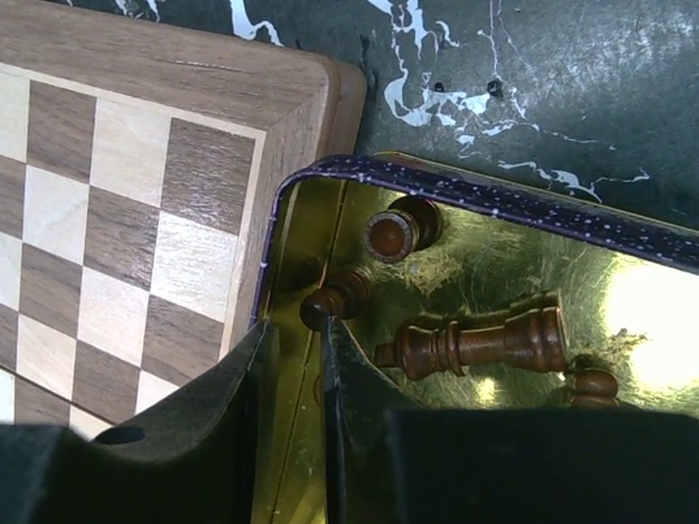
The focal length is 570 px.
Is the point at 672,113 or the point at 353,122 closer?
the point at 672,113

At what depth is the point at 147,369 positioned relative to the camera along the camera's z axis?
19.8cm

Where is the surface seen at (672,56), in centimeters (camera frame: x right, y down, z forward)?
(8.2, -5.2, 14.6)

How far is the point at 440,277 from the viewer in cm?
17.4

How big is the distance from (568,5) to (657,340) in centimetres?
9.3

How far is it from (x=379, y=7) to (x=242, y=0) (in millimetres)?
47

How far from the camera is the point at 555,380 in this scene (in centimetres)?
16.9

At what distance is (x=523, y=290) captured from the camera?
0.547 ft

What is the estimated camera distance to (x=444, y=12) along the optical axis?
163 millimetres

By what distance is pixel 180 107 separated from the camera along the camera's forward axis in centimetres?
17.2

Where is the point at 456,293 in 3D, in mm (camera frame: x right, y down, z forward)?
(32, 10, 173)

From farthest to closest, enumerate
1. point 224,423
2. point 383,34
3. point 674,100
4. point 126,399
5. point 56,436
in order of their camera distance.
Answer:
point 126,399
point 383,34
point 674,100
point 224,423
point 56,436

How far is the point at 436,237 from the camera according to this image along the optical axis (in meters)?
0.168

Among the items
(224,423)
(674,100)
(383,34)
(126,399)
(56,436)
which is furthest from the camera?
(126,399)

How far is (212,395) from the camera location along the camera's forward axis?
9.1 cm

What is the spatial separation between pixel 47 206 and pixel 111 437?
0.512 feet

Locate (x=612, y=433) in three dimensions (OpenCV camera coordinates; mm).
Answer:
(16, 10, 34)

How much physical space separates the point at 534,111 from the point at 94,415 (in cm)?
18.9

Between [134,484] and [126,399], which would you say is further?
[126,399]

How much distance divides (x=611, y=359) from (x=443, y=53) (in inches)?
3.93

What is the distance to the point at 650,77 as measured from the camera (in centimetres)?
14.9

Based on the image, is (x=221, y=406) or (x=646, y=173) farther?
(x=646, y=173)
